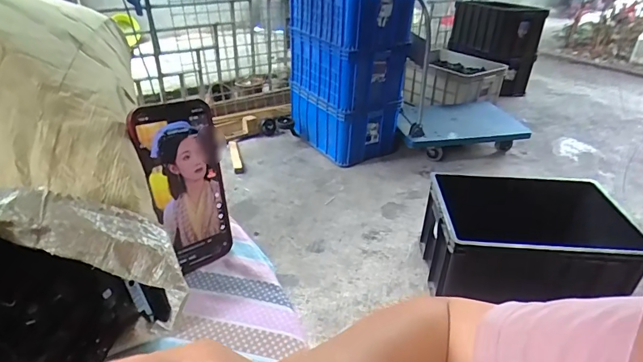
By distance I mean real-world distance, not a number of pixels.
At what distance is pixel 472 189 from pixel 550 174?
1316mm

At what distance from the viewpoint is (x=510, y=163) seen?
2.48m

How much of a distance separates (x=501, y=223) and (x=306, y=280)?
726 millimetres

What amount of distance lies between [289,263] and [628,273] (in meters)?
1.11

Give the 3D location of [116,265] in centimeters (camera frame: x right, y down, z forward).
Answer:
(-14.9, 6.1, 29.8)

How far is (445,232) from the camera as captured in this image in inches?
52.03

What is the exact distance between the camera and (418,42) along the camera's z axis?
8.188 feet

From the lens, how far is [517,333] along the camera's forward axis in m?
0.28

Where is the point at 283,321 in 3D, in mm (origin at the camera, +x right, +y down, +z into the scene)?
(-33, 123, 360)

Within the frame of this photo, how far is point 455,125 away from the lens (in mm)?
2431

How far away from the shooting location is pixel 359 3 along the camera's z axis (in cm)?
191.4

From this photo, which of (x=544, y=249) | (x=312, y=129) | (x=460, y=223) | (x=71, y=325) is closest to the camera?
(x=71, y=325)

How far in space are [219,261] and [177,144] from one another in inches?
4.93

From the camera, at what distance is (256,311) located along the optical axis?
367 millimetres

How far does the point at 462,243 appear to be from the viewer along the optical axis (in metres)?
1.22

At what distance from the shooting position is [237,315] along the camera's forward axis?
36.2 centimetres

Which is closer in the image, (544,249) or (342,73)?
(544,249)

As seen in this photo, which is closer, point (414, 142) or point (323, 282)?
point (323, 282)

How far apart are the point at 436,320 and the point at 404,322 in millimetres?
30

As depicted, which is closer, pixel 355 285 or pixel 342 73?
pixel 355 285

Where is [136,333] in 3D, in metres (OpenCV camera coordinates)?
(-0.149, 0.122, 0.331)

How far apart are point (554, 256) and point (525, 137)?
1550mm

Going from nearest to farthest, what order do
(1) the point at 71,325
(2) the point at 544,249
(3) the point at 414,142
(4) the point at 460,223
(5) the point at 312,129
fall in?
(1) the point at 71,325 < (2) the point at 544,249 < (4) the point at 460,223 < (3) the point at 414,142 < (5) the point at 312,129
